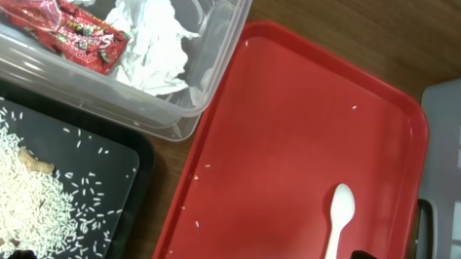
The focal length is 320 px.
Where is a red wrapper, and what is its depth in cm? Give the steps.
Position in the image: (68, 29)
Edges: (40, 40), (62, 0)
Size in pixels = sqrt((62 - 40)^2 + (40 - 0)^2) = 46 px
True size ≈ 4.5 cm
Distance from the camera = focal length * true size / size in pixels = 320 * 4.5 / 46 = 31.3 cm
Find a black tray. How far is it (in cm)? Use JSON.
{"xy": [122, 167], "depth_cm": 31.9}
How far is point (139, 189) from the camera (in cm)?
31.0
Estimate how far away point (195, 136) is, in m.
0.345
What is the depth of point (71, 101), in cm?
30.8
